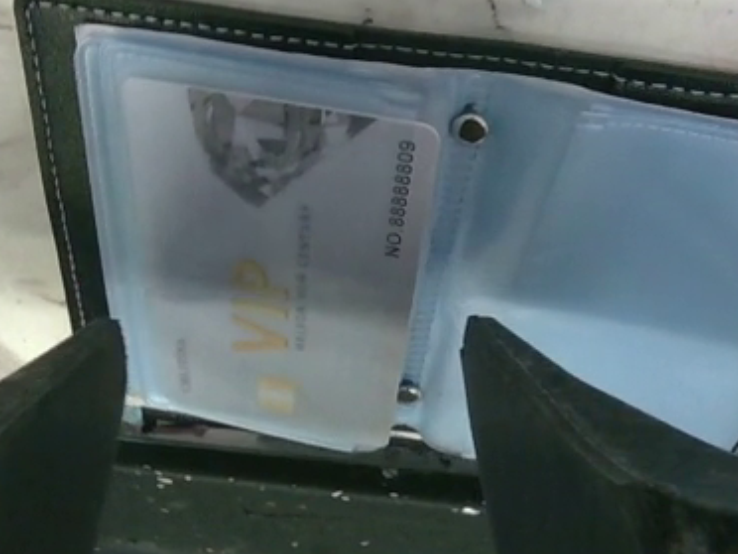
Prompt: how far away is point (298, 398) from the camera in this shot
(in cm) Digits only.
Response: 18

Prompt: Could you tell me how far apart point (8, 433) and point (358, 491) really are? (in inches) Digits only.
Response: 6

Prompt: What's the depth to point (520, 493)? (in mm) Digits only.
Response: 110

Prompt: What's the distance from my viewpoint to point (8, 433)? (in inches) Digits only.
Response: 4

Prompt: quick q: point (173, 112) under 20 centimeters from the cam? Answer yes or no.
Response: yes

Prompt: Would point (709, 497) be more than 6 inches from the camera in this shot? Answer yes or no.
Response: no

